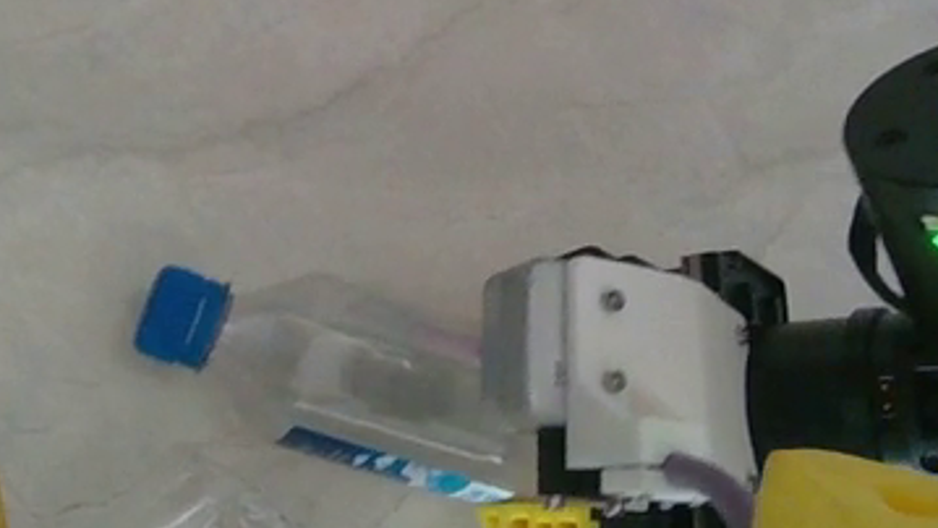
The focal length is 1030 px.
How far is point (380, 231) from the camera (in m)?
0.403
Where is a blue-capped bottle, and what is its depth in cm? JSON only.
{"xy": [333, 377], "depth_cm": 36.0}
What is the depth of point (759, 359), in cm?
27.4
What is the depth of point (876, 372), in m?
0.255
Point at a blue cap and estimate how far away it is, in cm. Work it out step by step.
Location: (181, 317)
Edge pixels: (167, 361), (199, 276)
Span in the image = √((199 - 167)² + (361 - 276)²) = 91 px
Actual span ≈ 2.9 cm
Distance from the camera = focal length · actual span / span in the image = 1030 · 2.9 / 91 = 32.8 cm
